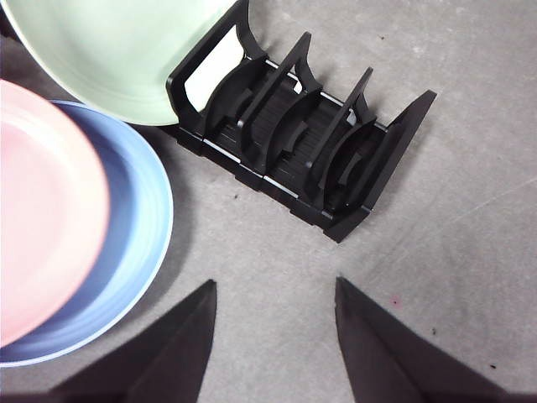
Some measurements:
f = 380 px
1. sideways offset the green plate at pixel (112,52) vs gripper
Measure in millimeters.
Left 124 millimeters.
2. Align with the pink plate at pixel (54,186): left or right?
Left.
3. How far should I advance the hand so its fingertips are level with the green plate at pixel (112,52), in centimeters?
~20.8 centimeters.
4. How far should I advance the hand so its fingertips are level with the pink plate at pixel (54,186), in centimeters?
~19.1 centimeters.
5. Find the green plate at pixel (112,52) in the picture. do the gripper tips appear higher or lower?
Lower.
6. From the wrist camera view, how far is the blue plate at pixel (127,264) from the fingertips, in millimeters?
~203 millimeters.
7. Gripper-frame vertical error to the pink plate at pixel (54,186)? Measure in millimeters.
Down 30 millimeters.
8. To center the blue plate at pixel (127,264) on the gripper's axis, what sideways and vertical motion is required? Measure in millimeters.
Left 113 millimeters / down 79 millimeters.
